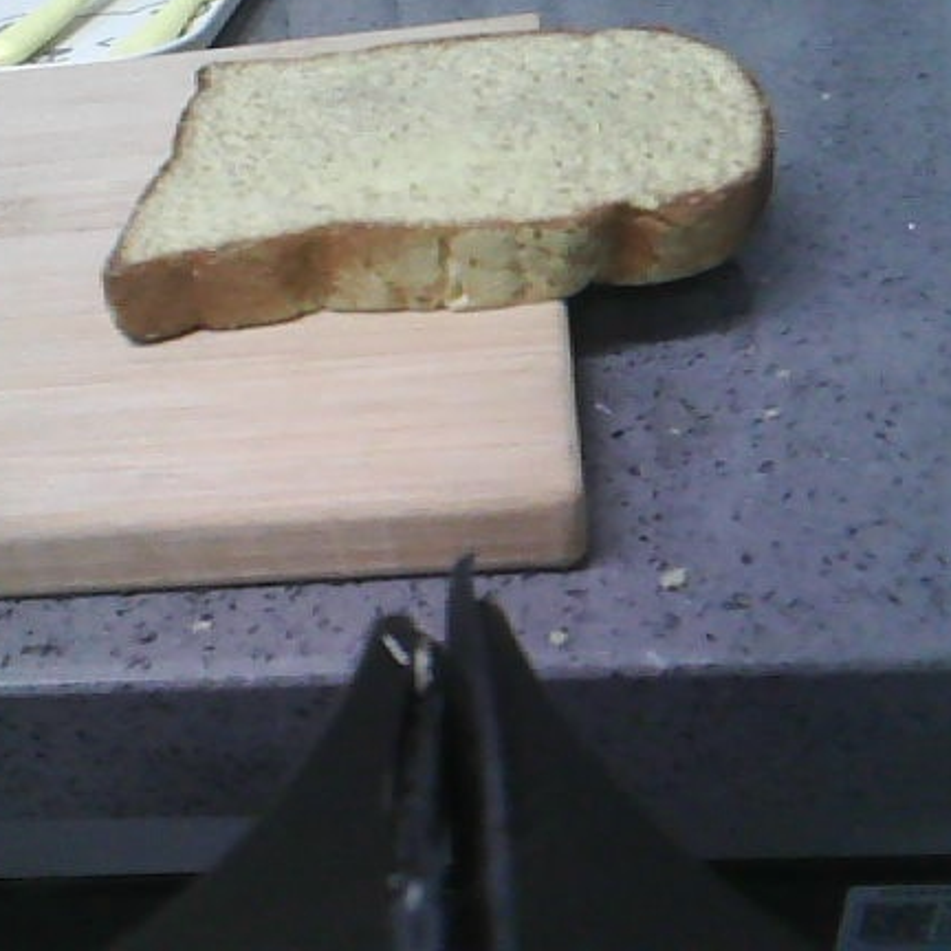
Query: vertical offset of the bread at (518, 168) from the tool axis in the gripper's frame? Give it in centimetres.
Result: You'd move 3.5 cm up.
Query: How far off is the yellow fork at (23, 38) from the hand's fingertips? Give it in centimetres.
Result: Distance is 39.4 cm.
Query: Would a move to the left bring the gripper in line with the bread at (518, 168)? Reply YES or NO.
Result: NO.
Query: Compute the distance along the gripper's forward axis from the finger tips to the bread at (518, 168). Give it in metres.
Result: Approx. 0.138 m.
